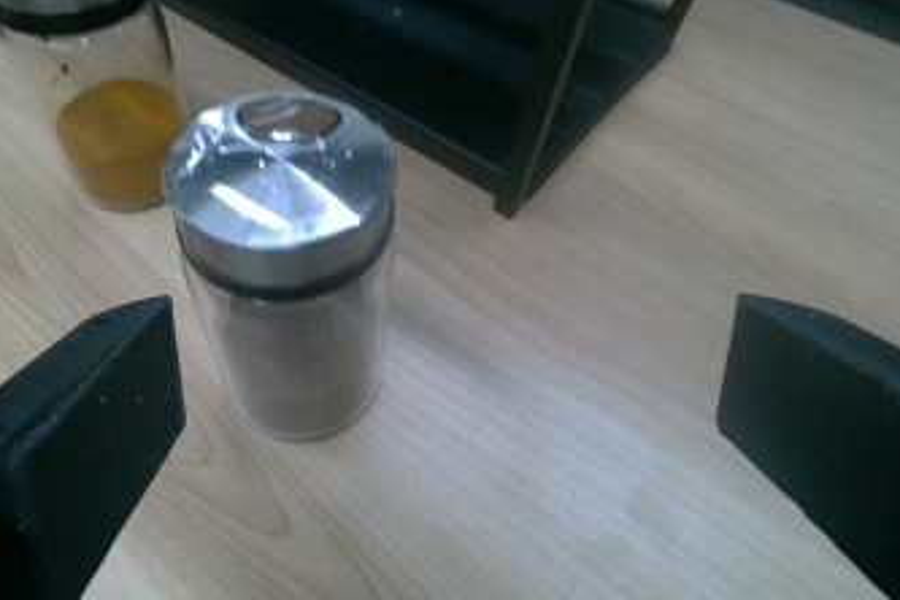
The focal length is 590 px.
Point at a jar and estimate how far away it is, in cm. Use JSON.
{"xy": [285, 268], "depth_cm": 13.6}
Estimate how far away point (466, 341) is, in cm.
23.5
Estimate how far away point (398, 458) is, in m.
0.20
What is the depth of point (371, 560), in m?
0.18
